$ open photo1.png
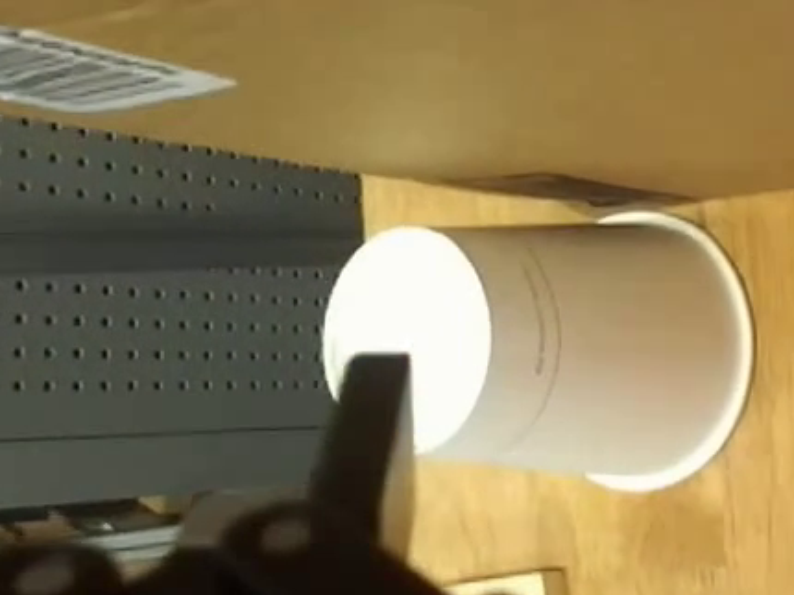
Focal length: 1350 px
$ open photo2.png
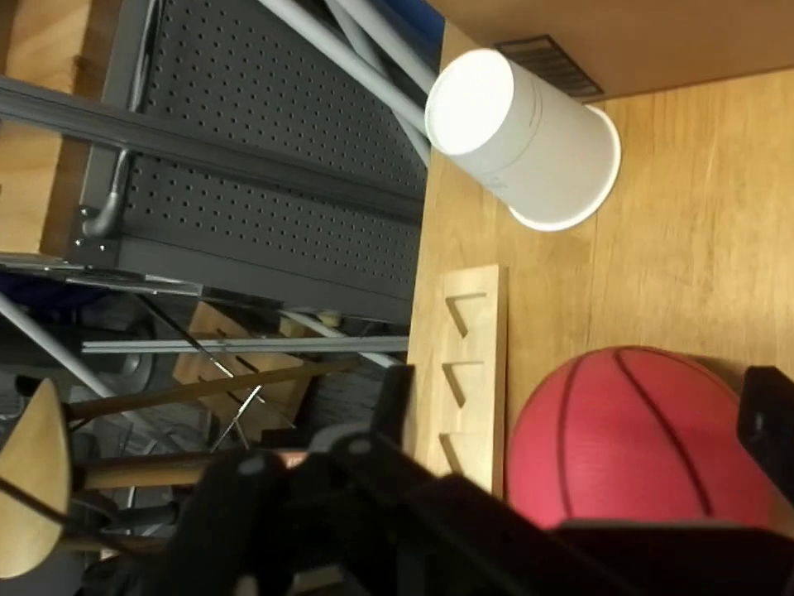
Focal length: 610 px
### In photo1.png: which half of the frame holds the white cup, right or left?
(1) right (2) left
(1) right

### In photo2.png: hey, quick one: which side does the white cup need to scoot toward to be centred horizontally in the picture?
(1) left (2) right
(1) left

